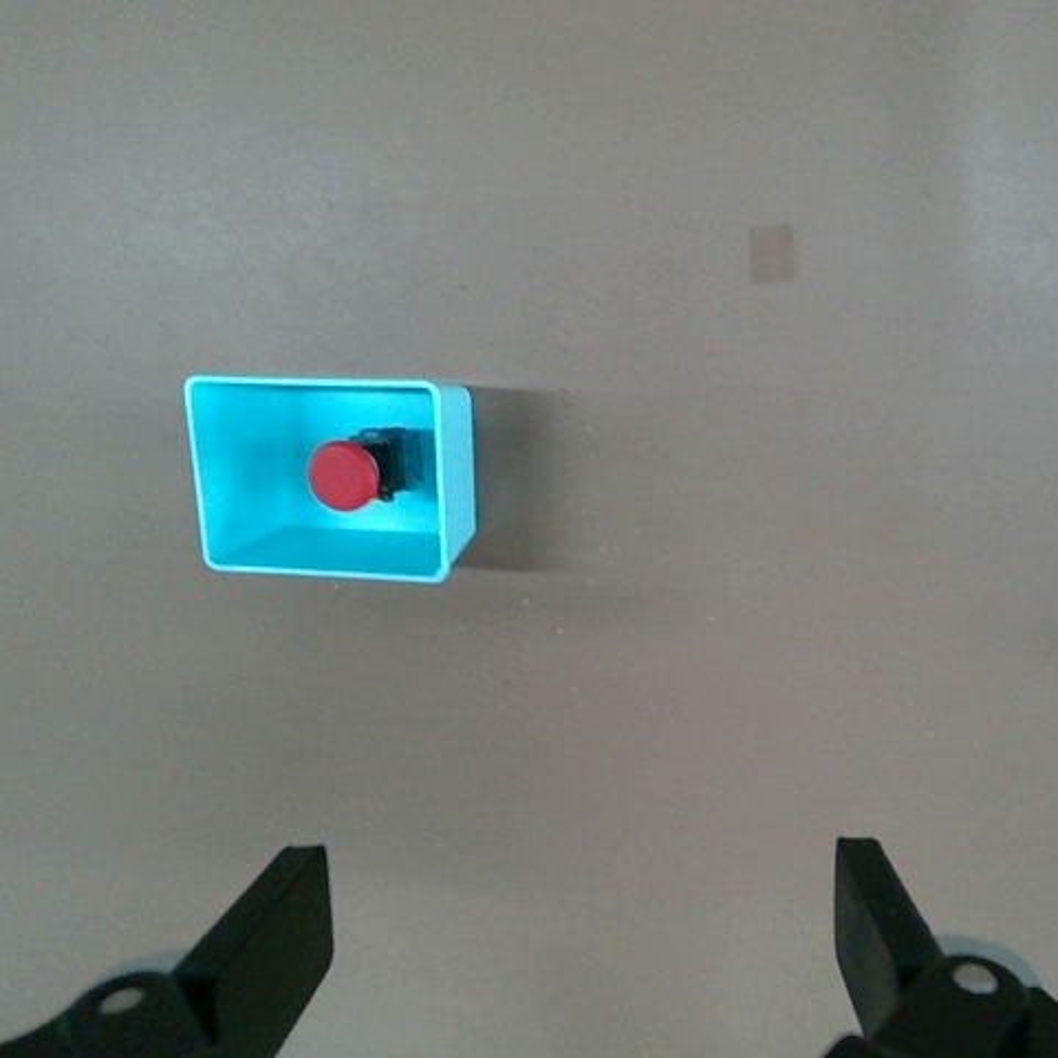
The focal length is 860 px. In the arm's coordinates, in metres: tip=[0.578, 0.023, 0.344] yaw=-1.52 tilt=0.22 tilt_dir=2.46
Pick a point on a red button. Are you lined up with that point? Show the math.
Red button: pixel (342, 472)
Going straight down, the gripper lands at: (712, 495)
Gap right in the image: about -0.188 m
Gap up in the image: about 0.027 m
Image right, in the arm's axes = (cos(yaw), sin(yaw)) = (cos(-1.52), sin(-1.52)) = (0.051, -0.999)
Image up, in the arm's axes = (-sin(yaw), cos(yaw)) = (0.999, 0.051)
Move = gap right * image right + gap up * image up = -0.188 * (0.051, -0.999) + 0.027 * (0.999, 0.051) = (0.017, 0.189) m
New position = tip + move = (0.578, 0.023) + (0.017, 0.189) = (0.595, 0.212) m
Distance to move = sqrt(0.017^2 + 0.189^2) = 0.190 m
Lined up (within 0.02 m)? 0.190 >= 0.02, so no
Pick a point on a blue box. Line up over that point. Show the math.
Blue box: pixel (254, 428)
Going straight down, the gripper lands at: (712, 495)
Gap right in the image: about -0.269 m
Gap up in the image: about 0.043 m
Image right, in the arm's axes = (cos(yaw), sin(yaw)) = (cos(-1.52), sin(-1.52)) = (0.051, -0.999)
Image up, in the arm's axes = (-sin(yaw), cos(yaw)) = (0.999, 0.051)
Move = gap right * image right + gap up * image up = -0.269 * (0.051, -0.999) + 0.043 * (0.999, 0.051) = (0.029, 0.271) m
New position = tip + move = (0.578, 0.023) + (0.029, 0.271) = (0.607, 0.294) m
Distance to move = sqrt(0.029^2 + 0.271^2) = 0.273 m
Already lined up (within 0.02 m)? 0.273 >= 0.02, so no
